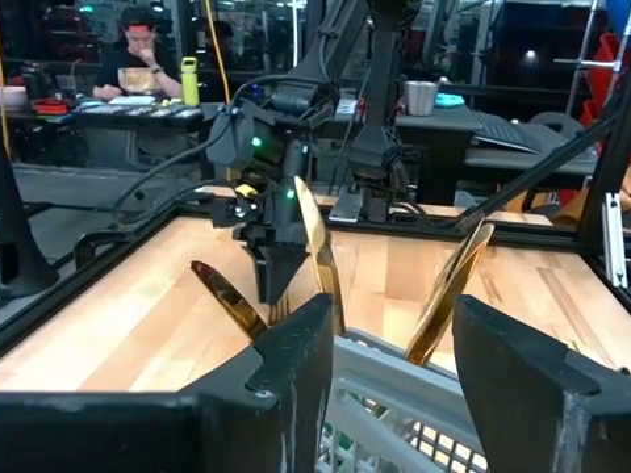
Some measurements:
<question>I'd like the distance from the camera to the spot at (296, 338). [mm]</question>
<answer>79 mm</answer>
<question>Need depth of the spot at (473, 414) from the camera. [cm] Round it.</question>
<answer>9 cm</answer>
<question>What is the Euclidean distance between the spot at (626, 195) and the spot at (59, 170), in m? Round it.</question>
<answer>4.08 m</answer>
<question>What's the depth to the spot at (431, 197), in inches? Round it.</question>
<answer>43 in</answer>
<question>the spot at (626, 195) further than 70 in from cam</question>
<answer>Nope</answer>
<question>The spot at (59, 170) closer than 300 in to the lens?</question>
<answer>Yep</answer>
